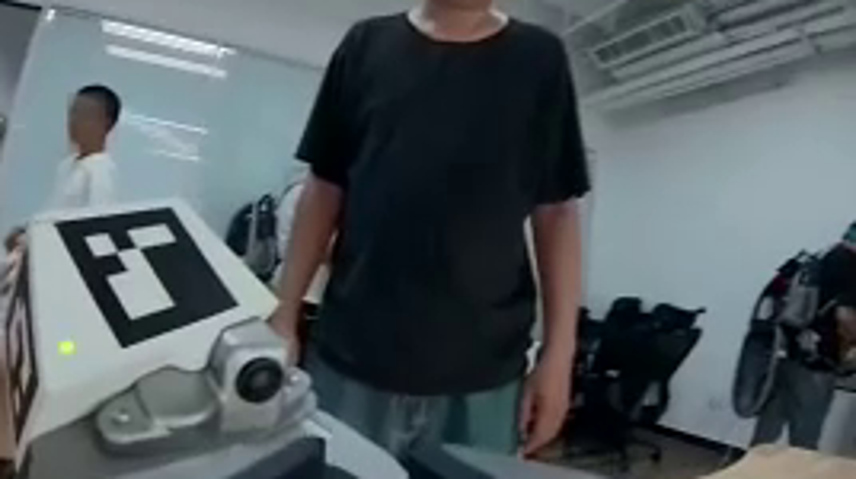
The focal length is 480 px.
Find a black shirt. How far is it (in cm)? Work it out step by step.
Location: (435, 202)
Edge pixels: (443, 43), (443, 394)
Span in the image = 394 - 43 = 351 px
Actual span ≈ 57.7 cm
Depth = focal length · actual span / span in the image = 480 · 57.7 / 351 = 78.9 cm
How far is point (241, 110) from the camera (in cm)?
307.0
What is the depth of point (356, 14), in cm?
331.9
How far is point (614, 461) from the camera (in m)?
2.670
